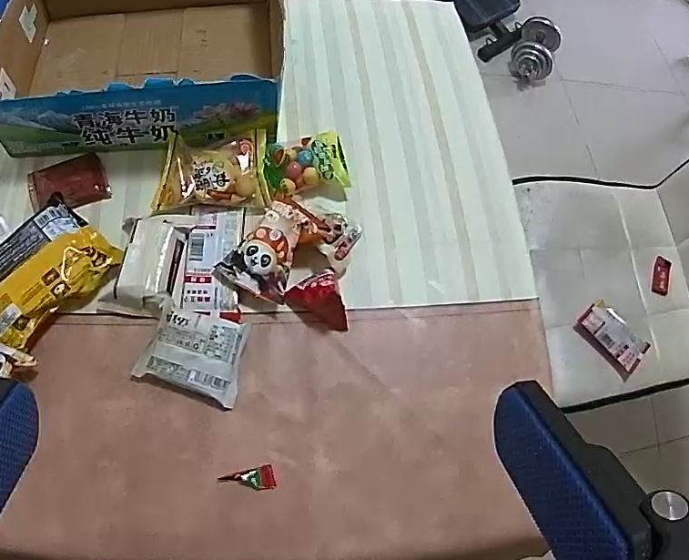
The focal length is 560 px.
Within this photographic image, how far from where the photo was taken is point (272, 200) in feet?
1.741

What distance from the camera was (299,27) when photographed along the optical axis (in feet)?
2.159

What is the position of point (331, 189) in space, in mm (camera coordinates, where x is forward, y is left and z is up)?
(559, 12, 89)

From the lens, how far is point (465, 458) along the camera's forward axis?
0.467 m

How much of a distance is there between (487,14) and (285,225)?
4.570 feet

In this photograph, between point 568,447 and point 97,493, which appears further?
point 97,493

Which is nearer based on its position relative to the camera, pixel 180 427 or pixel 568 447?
pixel 568 447

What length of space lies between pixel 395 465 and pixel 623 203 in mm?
715

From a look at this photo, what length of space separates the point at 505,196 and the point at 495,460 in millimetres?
273

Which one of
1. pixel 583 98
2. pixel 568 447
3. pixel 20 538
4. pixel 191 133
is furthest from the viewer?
pixel 583 98

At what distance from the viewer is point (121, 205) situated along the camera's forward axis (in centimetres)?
52.5

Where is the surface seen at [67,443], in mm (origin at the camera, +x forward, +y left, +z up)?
(428, 230, -146)

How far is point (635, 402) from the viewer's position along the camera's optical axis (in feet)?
3.800

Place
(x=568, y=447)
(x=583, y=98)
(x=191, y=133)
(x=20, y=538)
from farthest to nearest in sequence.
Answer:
(x=583, y=98)
(x=191, y=133)
(x=20, y=538)
(x=568, y=447)

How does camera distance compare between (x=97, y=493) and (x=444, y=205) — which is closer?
(x=97, y=493)

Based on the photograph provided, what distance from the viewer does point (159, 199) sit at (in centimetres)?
51.5

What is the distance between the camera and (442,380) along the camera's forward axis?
49.4cm

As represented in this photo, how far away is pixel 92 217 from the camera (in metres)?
0.515

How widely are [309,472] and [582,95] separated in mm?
1534

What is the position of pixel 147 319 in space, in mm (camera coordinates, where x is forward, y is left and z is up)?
(480, 173, -37)

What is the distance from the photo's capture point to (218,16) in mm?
648

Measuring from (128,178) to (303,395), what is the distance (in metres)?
0.280

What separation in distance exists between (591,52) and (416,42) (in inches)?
51.71
